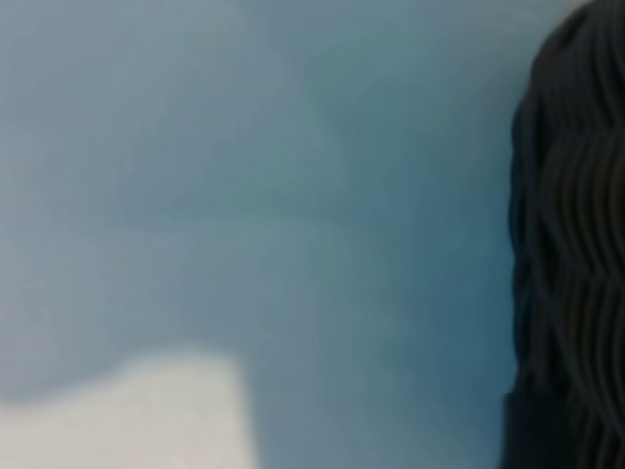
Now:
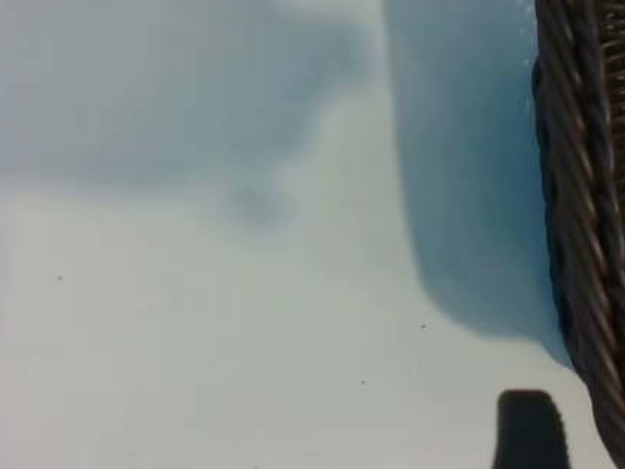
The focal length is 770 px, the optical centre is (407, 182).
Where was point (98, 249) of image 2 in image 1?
out of view
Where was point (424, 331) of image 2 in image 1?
out of view
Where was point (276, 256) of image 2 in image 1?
out of view
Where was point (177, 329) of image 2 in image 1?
out of view
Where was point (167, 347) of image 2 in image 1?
out of view
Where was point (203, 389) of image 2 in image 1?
out of view
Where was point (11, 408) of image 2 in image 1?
out of view
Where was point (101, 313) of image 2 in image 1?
out of view
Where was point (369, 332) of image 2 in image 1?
out of view
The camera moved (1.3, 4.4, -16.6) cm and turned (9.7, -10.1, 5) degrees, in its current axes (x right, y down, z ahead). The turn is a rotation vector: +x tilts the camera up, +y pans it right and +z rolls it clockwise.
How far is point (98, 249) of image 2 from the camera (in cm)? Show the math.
In image 1: out of view, so can't triangulate
Depth by eye ≈ 18.7 cm
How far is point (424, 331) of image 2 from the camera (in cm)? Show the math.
In image 1: out of view, so can't triangulate
Depth by eye ≈ 19.9 cm
